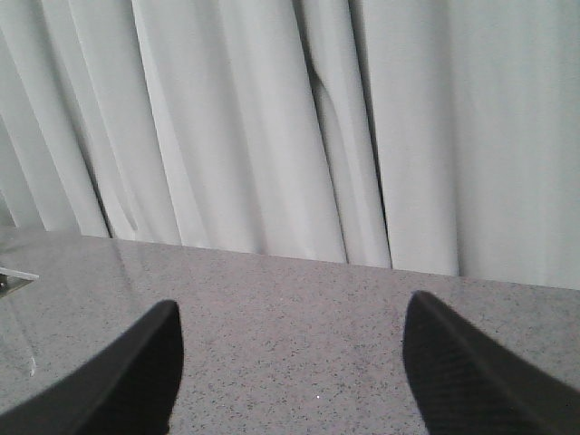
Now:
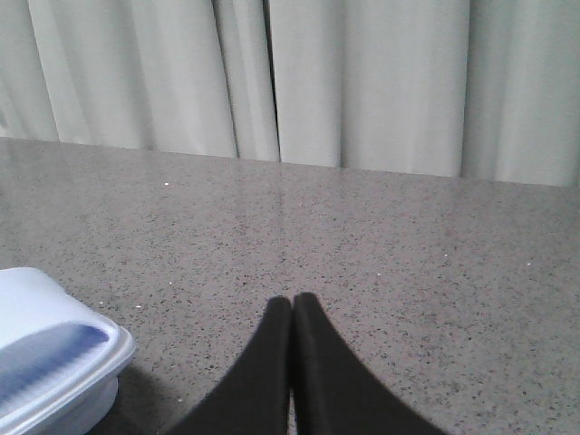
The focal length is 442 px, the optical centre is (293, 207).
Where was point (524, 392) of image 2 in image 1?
out of view
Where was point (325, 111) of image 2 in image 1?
[439, 220]
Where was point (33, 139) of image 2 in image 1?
[160, 243]
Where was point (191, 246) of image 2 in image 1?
[313, 387]
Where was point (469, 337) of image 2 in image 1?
out of view
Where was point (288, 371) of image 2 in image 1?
on the gripper
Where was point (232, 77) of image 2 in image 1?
[339, 188]
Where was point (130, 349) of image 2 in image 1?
out of view
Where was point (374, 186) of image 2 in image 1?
[503, 304]
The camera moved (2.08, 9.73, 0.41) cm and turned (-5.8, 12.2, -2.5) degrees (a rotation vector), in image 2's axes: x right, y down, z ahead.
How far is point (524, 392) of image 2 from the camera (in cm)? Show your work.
Match in image 1: out of view, so can't triangulate
Depth ≈ 28.9 cm
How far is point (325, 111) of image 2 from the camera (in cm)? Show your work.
Match in image 1: (439, 220)
Lens distortion: small
Without the rotation = (439, 220) rotated by (5.8, -12.2, 2.5) degrees = (340, 180)
Shift in y = 180 − 111 = 69 px
Pixels from centre = 180 − 207 = -27 px
Depth = (focal length × move down − pixels from centre × move ahead) ÷ shift = (442 × 9.73 − (-27) × 0.41) ÷ 69 = (4300.66 − (-11.07)) ÷ 69 = 4311.73 ÷ 69 = 62.5 cm
